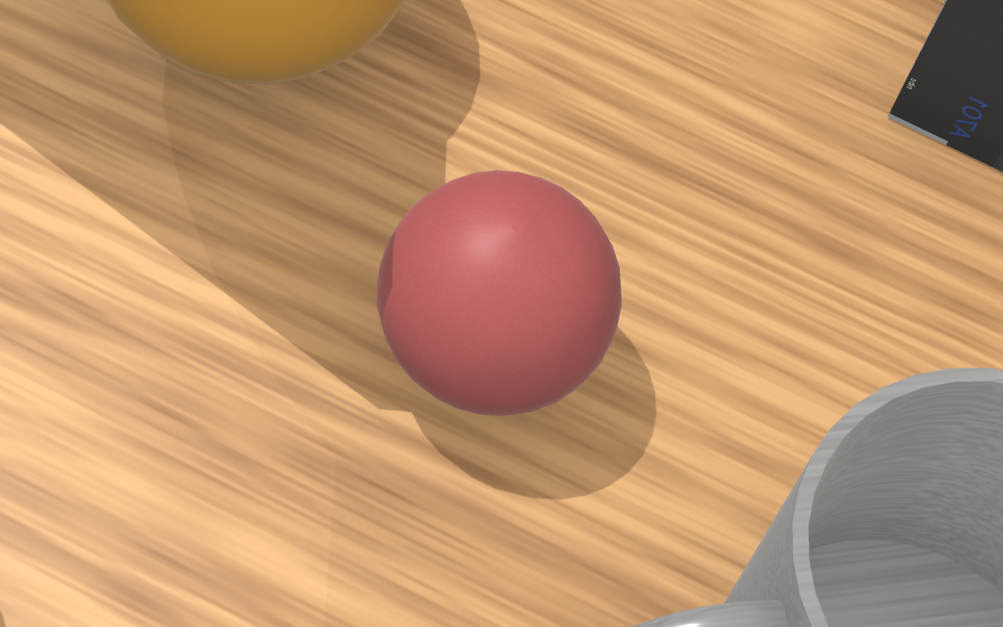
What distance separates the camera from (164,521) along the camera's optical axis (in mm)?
447

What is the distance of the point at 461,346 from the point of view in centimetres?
43.5

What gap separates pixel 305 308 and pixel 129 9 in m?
0.078

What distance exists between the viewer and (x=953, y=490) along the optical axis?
442 millimetres

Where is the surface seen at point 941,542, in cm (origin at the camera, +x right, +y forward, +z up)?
(9.7, 46.2, -5.1)

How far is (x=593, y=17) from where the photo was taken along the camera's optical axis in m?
0.536

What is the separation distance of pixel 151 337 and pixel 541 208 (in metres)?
0.096

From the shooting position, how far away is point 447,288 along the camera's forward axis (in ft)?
1.420

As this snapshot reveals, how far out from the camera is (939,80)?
1.688ft

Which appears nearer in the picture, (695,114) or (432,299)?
(432,299)

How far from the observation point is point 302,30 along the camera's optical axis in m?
0.467

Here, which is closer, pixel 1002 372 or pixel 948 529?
pixel 1002 372

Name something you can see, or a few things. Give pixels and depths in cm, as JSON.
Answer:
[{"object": "ball", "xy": [499, 293], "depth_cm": 43.1}]

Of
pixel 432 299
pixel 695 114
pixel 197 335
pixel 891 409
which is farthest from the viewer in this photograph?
pixel 695 114

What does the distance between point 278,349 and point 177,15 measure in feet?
0.255

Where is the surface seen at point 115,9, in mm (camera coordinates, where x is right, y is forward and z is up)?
(-88, 481, 70)

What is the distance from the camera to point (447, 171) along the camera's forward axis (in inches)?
19.88

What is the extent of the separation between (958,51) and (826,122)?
4.1 cm
